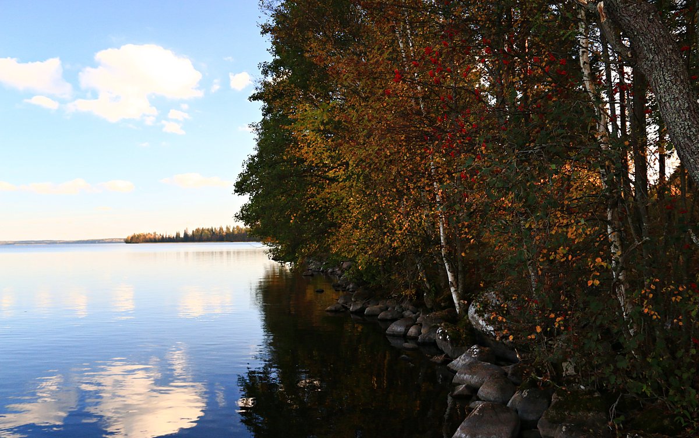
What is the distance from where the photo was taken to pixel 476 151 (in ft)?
41.7

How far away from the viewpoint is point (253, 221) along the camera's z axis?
38.4 meters

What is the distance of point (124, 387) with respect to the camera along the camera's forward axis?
1694cm

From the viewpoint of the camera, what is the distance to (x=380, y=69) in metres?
18.3

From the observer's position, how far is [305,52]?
28.1 m

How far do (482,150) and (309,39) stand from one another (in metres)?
18.2

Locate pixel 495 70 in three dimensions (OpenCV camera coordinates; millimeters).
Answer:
(3610, -3667, 13281)

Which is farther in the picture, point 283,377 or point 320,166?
point 320,166

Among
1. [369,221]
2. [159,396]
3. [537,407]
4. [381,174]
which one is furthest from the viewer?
[369,221]

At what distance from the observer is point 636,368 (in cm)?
1066

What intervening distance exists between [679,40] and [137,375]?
18487 mm

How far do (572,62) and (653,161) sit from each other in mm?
4193

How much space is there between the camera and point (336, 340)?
23922mm

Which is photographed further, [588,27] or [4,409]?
[4,409]

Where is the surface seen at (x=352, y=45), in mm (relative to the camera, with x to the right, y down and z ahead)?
(121, -8040, 24922)

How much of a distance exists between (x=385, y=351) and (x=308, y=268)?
46572 mm

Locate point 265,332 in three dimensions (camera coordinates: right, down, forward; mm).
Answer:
(-4078, 5528, 26297)

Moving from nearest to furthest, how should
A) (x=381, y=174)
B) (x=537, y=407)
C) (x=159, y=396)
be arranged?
(x=537, y=407) < (x=159, y=396) < (x=381, y=174)

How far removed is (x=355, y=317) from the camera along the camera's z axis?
101ft

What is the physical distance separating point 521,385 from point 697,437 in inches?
187

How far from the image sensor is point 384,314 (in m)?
29.8

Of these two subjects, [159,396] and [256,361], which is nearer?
[159,396]

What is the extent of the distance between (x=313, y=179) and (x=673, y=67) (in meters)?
24.9
